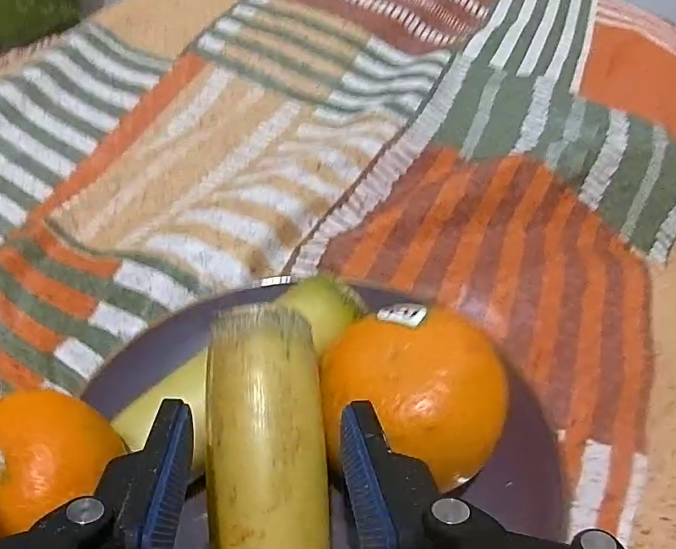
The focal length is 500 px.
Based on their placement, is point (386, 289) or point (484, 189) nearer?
point (386, 289)

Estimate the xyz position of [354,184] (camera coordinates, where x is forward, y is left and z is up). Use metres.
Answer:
(0.283, -0.010, 0.051)

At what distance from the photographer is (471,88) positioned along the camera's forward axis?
0.364 metres

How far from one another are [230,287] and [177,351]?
0.041 m

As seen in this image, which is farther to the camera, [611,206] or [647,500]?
[611,206]

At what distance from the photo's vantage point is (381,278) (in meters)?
0.240

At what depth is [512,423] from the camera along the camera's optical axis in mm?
178

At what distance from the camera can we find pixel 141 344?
0.671 ft

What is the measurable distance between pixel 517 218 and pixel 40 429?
266mm

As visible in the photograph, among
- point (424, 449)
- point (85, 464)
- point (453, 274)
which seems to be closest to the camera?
point (85, 464)

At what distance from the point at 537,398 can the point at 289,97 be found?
0.928 feet

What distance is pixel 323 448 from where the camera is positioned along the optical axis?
13.7 cm

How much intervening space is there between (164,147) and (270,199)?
11.0 centimetres

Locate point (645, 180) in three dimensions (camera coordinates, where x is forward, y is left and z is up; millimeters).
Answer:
(302, -218, 66)

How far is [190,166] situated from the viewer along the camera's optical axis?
0.311 meters

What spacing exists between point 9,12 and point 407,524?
1559mm

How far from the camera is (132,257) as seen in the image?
0.777 feet

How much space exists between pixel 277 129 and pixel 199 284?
0.515 ft

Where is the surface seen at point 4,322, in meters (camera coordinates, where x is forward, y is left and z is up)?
(0.223, 0.175, -0.025)

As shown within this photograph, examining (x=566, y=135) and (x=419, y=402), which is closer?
(x=419, y=402)

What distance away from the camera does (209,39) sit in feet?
1.232

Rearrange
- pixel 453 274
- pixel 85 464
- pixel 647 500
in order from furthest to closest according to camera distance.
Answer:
1. pixel 453 274
2. pixel 647 500
3. pixel 85 464

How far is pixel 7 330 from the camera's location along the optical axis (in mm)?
222
